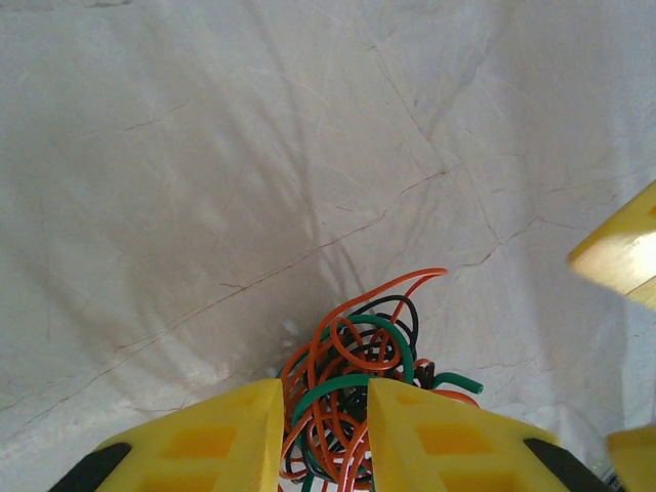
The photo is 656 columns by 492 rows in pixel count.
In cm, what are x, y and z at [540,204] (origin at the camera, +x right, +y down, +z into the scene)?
(11.7, -2.3, 21.4)

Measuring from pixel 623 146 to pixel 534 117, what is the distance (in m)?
0.113

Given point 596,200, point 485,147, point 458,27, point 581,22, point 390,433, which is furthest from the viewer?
point 596,200

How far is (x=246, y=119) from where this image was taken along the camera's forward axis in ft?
0.380

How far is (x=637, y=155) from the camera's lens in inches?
10.85

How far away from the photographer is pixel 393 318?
15.2 centimetres

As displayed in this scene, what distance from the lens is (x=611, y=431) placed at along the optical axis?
1.098 feet

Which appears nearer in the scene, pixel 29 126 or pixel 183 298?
pixel 29 126

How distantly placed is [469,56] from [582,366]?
23.4cm

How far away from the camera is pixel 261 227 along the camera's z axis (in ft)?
0.407

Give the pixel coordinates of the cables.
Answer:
(359, 338)

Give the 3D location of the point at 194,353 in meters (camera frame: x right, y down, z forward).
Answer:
(-0.038, 0.031, 0.118)

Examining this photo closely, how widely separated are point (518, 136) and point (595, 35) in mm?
87

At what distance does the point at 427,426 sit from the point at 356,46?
11.7 cm

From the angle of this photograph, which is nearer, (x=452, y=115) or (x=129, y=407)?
(x=129, y=407)

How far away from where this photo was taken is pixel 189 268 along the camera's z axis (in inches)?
4.47

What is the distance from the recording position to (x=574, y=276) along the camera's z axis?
25.1cm

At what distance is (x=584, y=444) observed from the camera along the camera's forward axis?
0.306m
